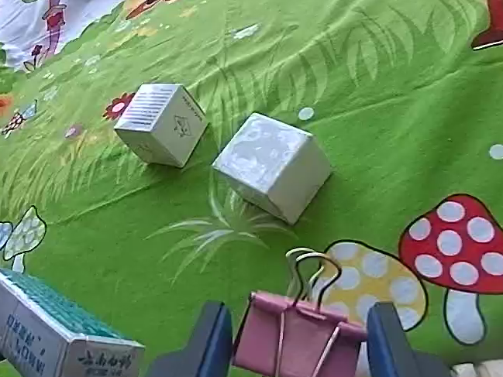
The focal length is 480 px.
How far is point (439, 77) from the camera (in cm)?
27.0
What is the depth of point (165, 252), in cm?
28.1
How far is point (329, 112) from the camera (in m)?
0.290
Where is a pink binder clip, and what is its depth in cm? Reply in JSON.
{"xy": [294, 341], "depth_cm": 11.6}
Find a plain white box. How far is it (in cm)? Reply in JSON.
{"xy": [273, 163], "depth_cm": 23.9}
